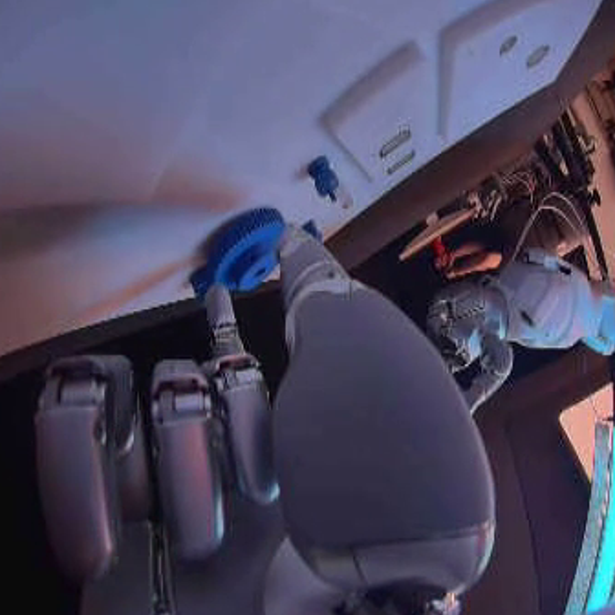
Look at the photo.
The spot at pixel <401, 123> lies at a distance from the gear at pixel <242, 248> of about 11 cm.
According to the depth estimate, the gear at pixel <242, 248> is 15 cm from the camera.
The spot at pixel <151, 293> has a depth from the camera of 15 cm.
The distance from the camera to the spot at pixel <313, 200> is 18 cm.
